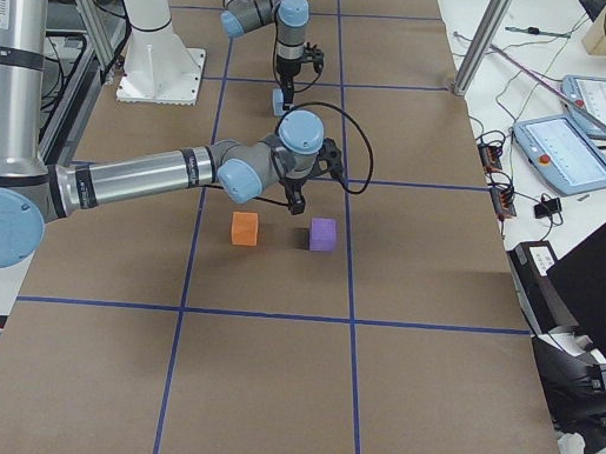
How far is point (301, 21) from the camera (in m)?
1.127
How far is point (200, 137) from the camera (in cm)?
132.6
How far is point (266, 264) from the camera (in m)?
1.086
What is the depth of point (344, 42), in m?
1.591
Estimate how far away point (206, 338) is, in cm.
98.0
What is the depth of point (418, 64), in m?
1.522
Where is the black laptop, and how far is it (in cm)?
(599, 284), 87.2 cm
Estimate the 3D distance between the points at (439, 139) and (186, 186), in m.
0.857
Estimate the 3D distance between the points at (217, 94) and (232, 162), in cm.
76.4
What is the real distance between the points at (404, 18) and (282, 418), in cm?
146.5
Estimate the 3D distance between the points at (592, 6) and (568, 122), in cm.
82.0
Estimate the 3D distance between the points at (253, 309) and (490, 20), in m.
1.014
